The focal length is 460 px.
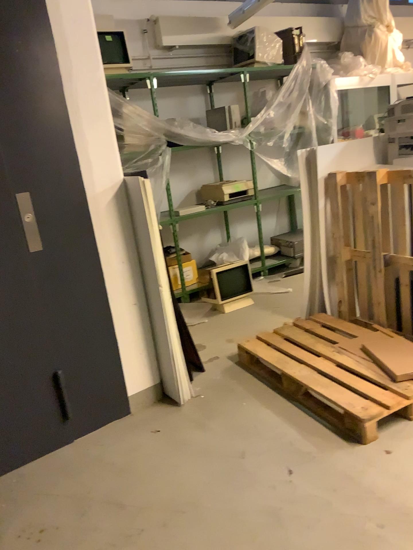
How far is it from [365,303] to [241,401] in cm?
124

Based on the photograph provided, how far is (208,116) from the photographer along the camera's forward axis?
15.3 feet

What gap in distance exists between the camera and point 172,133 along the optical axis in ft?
13.6

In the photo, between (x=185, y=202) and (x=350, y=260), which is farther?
(x=185, y=202)

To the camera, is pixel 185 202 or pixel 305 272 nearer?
pixel 305 272

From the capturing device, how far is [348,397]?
7.90ft

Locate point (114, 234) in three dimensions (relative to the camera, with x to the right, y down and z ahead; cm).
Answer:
(-52, -20, 259)

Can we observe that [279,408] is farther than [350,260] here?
No

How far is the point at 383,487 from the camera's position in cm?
195

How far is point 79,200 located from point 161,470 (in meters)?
1.46

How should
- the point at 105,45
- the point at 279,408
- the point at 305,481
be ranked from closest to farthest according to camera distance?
the point at 305,481
the point at 279,408
the point at 105,45

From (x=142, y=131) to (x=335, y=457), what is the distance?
3.05 metres

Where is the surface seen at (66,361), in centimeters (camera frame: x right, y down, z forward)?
(-77, 51, 254)

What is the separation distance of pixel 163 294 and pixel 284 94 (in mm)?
3100

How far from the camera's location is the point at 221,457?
2.31m

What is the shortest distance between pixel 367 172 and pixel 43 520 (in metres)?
2.94

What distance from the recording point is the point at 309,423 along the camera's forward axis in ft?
8.02

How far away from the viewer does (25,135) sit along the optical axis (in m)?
2.25

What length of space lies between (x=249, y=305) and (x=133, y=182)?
221 centimetres

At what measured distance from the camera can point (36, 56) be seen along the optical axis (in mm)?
2236

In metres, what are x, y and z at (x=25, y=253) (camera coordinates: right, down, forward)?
(-0.91, -0.08, 2.33)

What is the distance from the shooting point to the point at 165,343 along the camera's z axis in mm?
2762

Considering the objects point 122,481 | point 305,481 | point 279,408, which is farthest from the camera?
point 279,408
